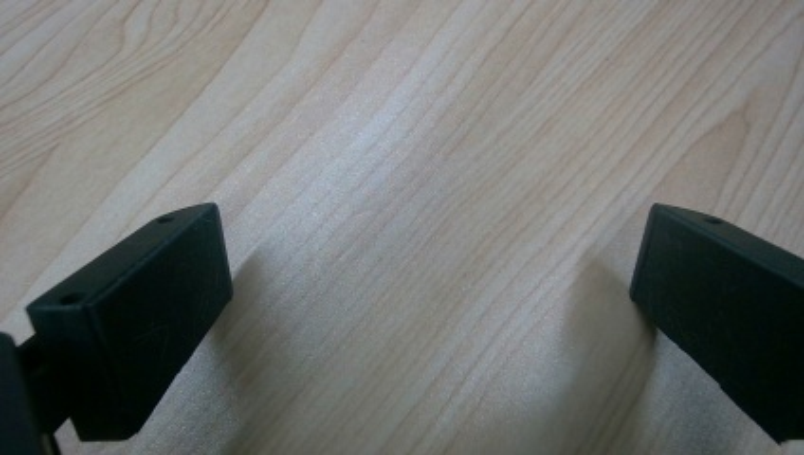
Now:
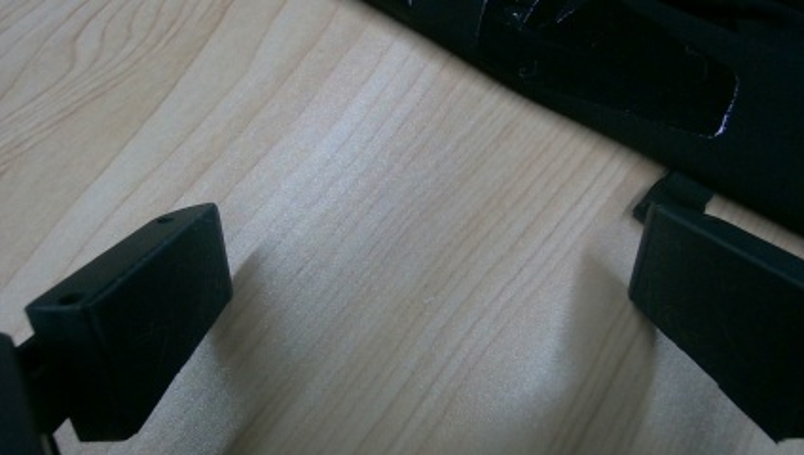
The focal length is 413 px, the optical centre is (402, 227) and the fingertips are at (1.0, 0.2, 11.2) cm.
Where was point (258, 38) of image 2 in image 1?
[302, 26]
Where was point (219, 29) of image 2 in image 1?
[263, 16]
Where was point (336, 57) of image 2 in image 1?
[378, 47]
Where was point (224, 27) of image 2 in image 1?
[269, 14]
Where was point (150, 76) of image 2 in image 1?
[196, 60]
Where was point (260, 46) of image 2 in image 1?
[304, 34]
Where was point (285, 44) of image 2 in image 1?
[328, 33]
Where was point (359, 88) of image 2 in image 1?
[400, 78]
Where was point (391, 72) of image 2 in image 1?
[432, 65]
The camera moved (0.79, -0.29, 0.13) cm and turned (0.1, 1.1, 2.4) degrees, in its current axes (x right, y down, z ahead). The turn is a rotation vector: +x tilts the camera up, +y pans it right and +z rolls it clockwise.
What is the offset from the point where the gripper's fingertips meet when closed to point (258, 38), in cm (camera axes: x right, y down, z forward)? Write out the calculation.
Same point in image 1: (302, 26)
Lens distortion: small
Without the rotation = (302, 26) rotated by (-0.1, -1.1, -2.4) degrees = (285, 30)
Disparity in x = 285 - 258 = 27 px
Pixels from centre = 285 - 402 = -117 px
Depth = (focal length × move right - pixels from centre × move ahead) / disparity = (413 × 0.79 - (-117) × 0.13) / 27 = (326.27 - (-15.21)) / 27 = 341.48 / 27 = 12.6 cm
Right of the camera = (x - centre x) × depth / focal length = (258 - 402) × 12.6 / 413 = -4.4 cm
Down from the camera = (y - centre y) × depth / focal length = (38 - 227) × 12.6 / 413 = -5.8 cm
Offset = (right, down, depth) - fingertips = (-4.4, -5.8, 12.6) - (1.0, 0.2, 11.2) = (-5.4, -6.0, 1.4) cm
Between the fingers? no
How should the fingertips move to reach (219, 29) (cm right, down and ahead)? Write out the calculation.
Same point in image 1: (263, 16)
Lens distortion: small
Without the rotation = (263, 16) rotated by (-0.1, -1.1, -2.4) degrees = (245, 22)
Disparity in x = 245 - 219 = 26 px
Pixels from centre = 245 - 402 = -157 px
Depth = (focal length × move right - pixels from centre × move ahead) / disparity = (413 × 0.79 - (-157) × 0.13) / 26 = (326.27 - (-20.41)) / 26 = 346.68 / 26 = 13.3 cm
Right of the camera ≈ -6.0 cm
Down from the camera ≈ -6.5 cm
Offset = (right, down, depth) - fingertips = (-6.0, -6.5, 13.3) - (1.0, 0.2, 11.2) = (-7.0, -6.7, 2.1) cm
Between the fingers? no
